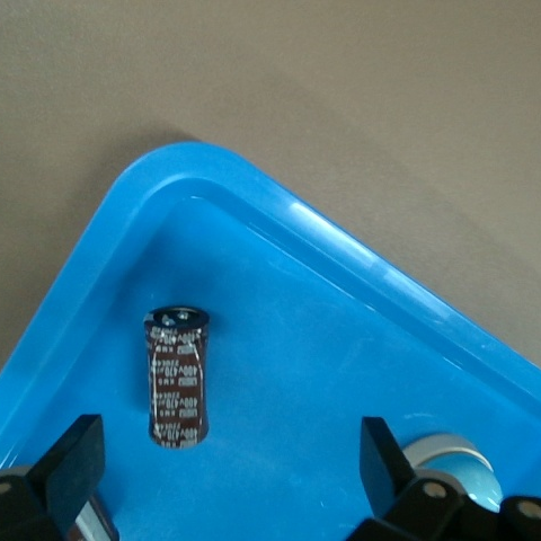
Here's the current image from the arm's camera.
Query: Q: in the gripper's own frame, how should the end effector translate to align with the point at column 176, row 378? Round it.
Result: 0.03m to the left and 0.01m up
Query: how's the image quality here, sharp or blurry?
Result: Fairly clear, slightly soft and grainy
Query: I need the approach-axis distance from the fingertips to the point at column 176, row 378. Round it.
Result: 0.03m
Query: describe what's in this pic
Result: A blue plastic tray on a plain brownish surface holds a brown cylindrical capacitor with pale printing and a rounded light blue and silver object, with black gripper fingers at the bottom edge.
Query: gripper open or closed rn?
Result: Open, fingers wide apart
